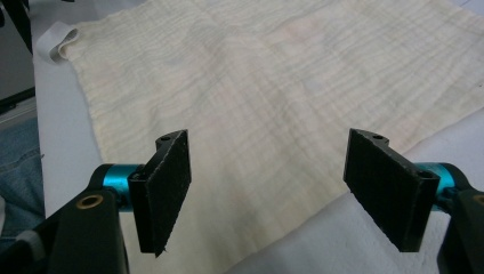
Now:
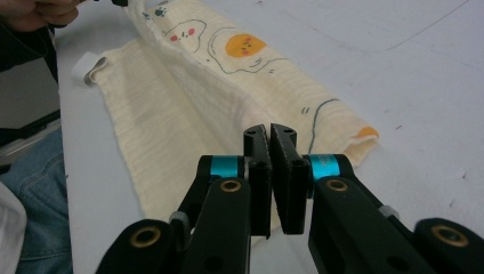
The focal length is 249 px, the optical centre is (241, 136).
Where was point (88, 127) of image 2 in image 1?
[57, 107]
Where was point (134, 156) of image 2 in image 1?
[110, 145]
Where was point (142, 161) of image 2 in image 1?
[119, 151]
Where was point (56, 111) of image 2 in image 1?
[30, 89]
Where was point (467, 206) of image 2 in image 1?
out of view
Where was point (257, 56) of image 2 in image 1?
moved
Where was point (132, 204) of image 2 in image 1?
hidden
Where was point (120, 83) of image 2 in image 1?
[98, 60]
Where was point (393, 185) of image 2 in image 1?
hidden
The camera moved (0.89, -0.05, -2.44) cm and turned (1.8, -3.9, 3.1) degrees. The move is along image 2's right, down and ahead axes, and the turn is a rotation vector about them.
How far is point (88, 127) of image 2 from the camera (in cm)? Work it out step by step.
Same point in image 1: (57, 107)
Lens distortion: small
Without the rotation = (57, 107) rotated by (-1.8, 3.9, -3.1) degrees = (81, 125)
Parallax in x = 81 - 88 = -7 px, too small to triangulate
Depth ≈ 23.8 cm
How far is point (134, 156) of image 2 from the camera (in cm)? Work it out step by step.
Same point in image 1: (110, 145)
Lens distortion: small
Without the rotation = (110, 145) rotated by (-1.8, 3.9, -3.1) degrees = (132, 159)
Parallax in y = 159 - 156 = 3 px, too small to triangulate
Depth ≈ 20.0 cm
